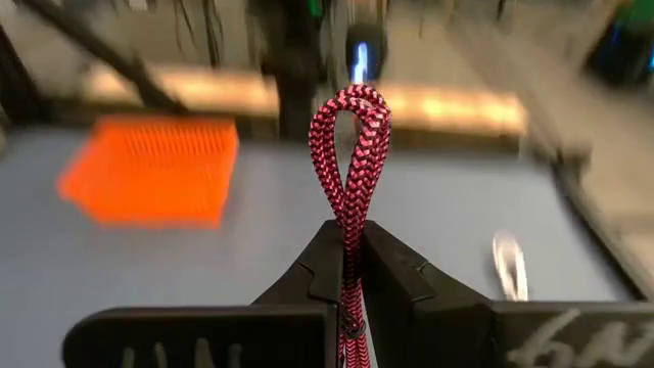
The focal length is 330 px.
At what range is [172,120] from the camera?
0.43 metres

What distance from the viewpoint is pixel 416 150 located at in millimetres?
468

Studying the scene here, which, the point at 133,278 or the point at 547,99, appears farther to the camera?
the point at 547,99

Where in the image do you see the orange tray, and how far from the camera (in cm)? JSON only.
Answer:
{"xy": [153, 168], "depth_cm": 40.6}

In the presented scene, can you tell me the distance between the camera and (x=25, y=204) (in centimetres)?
34.7

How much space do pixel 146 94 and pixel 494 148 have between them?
1.563 ft

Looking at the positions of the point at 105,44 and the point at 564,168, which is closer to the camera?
the point at 105,44

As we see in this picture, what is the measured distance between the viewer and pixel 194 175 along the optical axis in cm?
40.3

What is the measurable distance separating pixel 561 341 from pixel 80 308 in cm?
34.5

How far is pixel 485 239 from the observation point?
36.6 centimetres

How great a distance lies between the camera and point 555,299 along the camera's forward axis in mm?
319

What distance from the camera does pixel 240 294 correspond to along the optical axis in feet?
0.97

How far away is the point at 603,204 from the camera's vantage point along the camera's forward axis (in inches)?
64.13

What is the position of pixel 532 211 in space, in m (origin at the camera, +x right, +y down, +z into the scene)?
(0.255, 0.038, 0.404)

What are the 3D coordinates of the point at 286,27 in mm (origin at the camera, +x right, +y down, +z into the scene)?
(-41, -164, 352)

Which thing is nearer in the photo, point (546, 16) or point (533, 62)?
point (533, 62)

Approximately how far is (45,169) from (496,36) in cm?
386.7

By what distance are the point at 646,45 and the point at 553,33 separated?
1435 millimetres
